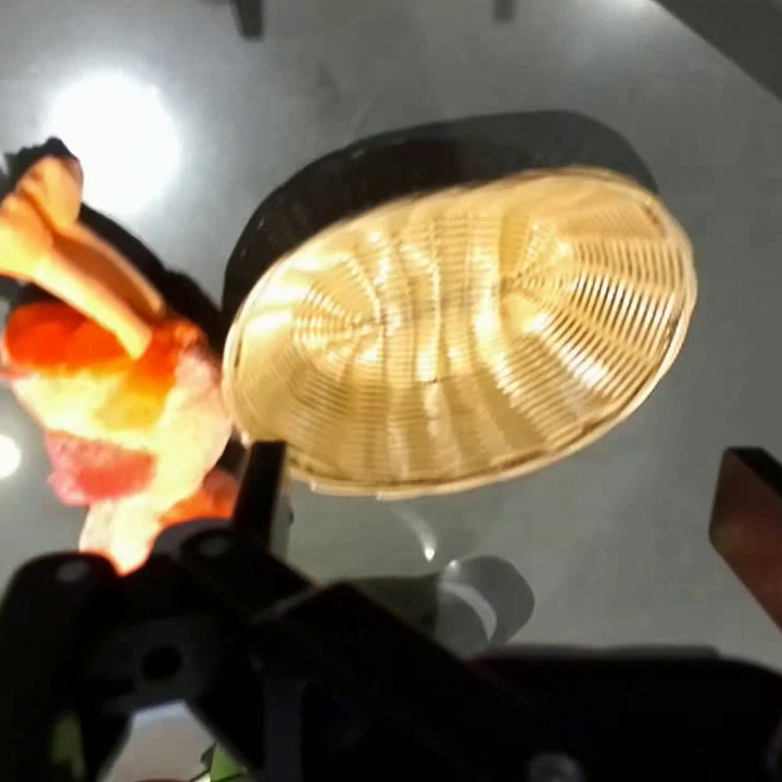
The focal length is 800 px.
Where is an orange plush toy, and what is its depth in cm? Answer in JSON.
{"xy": [110, 365], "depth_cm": 31.7}
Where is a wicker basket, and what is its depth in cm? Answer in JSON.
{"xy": [457, 335], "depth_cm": 41.6}
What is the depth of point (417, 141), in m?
0.362
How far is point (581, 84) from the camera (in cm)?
36.4
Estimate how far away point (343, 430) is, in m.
0.401
